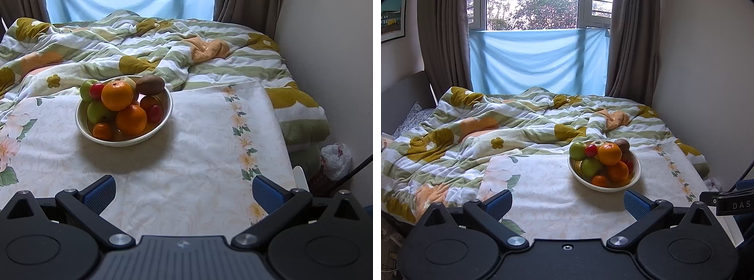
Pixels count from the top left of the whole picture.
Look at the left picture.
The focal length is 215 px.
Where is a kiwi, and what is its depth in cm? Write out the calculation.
Location: (150, 85)
Endpoints: (135, 85), (164, 85)
Apparent size = 164 - 135 = 29 px
True size ≈ 5.6 cm
Depth = focal length × true size / apparent size = 215 × 5.6 / 29 = 41.5 cm
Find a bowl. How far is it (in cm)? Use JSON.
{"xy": [124, 110], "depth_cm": 35.8}
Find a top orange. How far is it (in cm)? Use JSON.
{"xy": [117, 95], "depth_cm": 33.9}
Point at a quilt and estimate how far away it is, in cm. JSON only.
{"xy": [150, 44], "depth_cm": 98.6}
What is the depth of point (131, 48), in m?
0.976
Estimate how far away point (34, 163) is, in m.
0.332
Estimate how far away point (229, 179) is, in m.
0.334
